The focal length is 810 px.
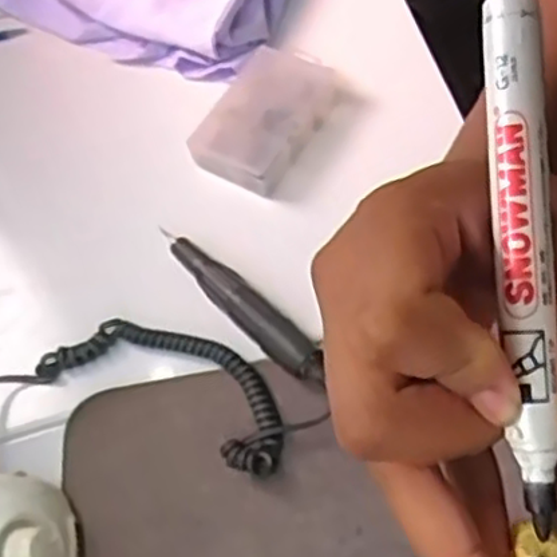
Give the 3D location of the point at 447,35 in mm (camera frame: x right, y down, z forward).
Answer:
(263, -378, 1205)

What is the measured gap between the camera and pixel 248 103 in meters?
0.658

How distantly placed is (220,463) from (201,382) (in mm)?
59

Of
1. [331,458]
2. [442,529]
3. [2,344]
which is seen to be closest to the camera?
[442,529]

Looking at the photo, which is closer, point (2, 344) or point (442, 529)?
point (442, 529)

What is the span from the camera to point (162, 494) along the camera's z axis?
1.825 ft

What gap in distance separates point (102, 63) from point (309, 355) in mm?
350

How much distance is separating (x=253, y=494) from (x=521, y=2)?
16.06 inches

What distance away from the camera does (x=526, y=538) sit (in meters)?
0.208

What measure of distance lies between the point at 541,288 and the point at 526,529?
62mm

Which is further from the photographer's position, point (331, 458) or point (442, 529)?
point (331, 458)

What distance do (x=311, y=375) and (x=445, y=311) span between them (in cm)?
38.8

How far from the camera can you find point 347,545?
0.529 meters

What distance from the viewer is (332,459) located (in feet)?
1.789

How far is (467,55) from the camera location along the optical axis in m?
1.181

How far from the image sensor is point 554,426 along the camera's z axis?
0.197 metres

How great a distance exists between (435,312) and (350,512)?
0.380 metres

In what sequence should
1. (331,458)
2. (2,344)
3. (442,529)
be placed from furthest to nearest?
1. (2,344)
2. (331,458)
3. (442,529)

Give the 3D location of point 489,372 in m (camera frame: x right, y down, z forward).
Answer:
(0.050, 0.022, 0.191)

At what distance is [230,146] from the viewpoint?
2.121ft

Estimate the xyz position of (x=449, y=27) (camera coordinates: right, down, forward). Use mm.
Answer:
(266, -391, 1205)

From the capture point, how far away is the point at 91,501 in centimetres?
56.2
